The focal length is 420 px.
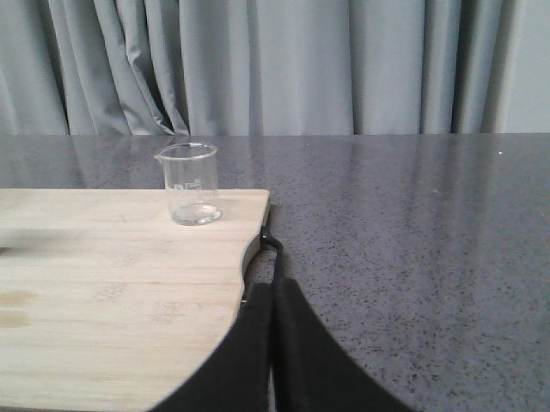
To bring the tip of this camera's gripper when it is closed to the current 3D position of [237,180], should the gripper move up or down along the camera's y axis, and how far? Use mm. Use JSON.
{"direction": "up", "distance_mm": 52}

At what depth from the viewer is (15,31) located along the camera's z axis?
0.729 m

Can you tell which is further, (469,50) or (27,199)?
(469,50)

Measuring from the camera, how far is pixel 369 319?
10.38 inches

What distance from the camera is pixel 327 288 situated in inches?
11.65

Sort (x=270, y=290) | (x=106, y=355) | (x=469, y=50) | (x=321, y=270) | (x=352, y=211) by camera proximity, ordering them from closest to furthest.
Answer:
(x=270, y=290) < (x=106, y=355) < (x=321, y=270) < (x=352, y=211) < (x=469, y=50)

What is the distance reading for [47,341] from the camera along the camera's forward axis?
22.8cm

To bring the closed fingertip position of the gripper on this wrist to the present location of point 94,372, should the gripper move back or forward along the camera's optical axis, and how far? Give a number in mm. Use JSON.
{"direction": "forward", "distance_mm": 89}

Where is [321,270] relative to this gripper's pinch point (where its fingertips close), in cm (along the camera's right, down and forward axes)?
(3.2, 2.4, 20.1)

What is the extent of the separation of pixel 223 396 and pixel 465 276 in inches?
11.10

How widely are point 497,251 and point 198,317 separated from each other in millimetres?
244

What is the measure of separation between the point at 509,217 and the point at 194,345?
32.1cm

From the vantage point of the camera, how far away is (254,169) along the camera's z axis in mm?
565

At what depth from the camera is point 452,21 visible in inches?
25.80

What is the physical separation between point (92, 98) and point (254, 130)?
0.293 m

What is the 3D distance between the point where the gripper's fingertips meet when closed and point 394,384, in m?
0.132

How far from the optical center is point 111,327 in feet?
0.776

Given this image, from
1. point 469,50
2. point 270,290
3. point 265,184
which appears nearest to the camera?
point 270,290

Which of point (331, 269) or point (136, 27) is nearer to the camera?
point (331, 269)

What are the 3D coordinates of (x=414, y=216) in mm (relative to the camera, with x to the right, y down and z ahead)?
(131, 19, 405)

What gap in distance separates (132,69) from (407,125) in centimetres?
47.3

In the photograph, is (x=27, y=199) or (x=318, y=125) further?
(x=318, y=125)

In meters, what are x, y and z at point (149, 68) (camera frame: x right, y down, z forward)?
(-0.219, -0.220, 0.724)

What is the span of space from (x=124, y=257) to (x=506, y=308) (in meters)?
0.263

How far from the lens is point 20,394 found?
195mm

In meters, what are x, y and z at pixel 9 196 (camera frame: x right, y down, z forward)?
(-0.278, 0.000, 0.438)

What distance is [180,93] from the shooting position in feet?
2.446
